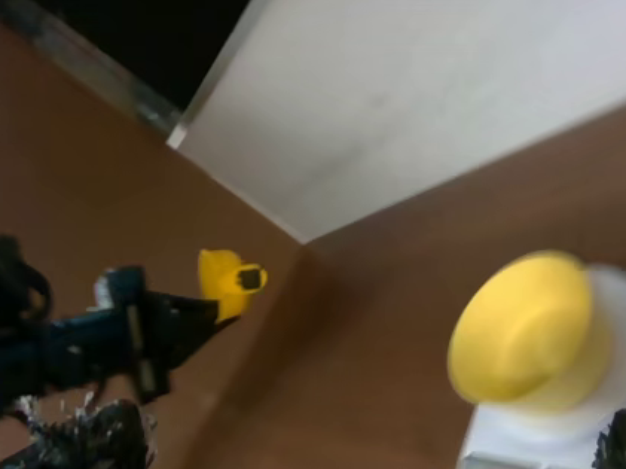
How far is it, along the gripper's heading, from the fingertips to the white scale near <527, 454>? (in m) 0.181m
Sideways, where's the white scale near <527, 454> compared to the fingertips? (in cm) Right by 10.4cm
